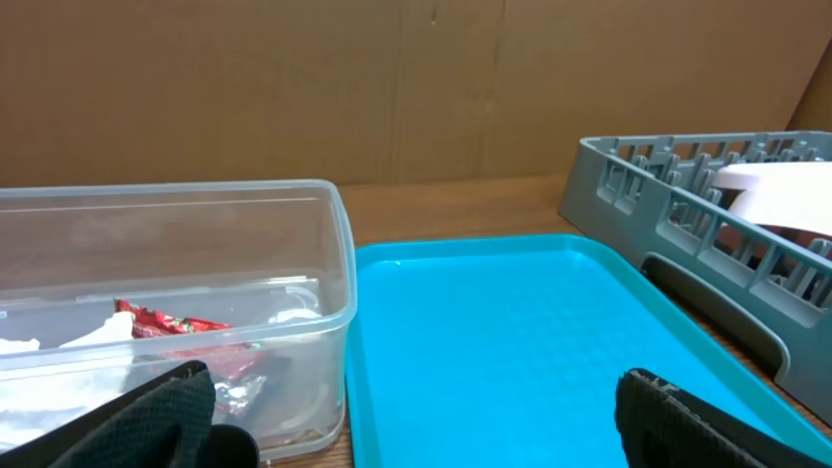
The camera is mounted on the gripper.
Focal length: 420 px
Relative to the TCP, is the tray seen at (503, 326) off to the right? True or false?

true

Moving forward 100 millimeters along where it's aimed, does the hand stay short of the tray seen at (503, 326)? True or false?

true

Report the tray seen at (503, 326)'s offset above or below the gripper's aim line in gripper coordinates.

down by 160 millimeters

